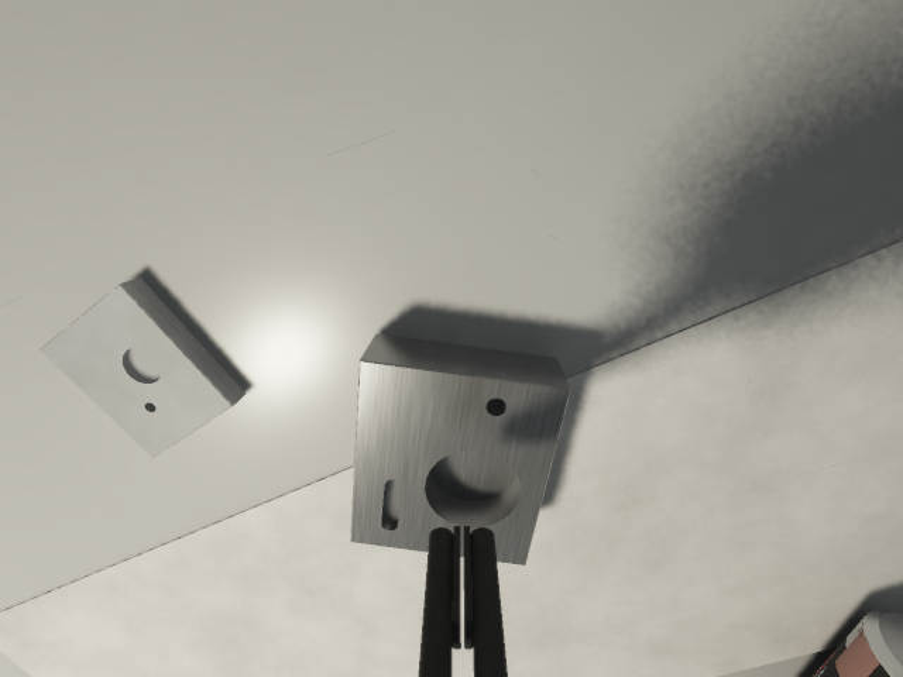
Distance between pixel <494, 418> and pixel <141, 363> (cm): 15 centimetres
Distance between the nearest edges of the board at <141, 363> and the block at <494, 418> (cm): 6 centimetres
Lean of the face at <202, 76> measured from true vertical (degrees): 90°
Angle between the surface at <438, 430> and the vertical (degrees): 90°
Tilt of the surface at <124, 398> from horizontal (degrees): 0°
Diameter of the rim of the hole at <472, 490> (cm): 4 centimetres
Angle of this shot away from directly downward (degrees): 21°
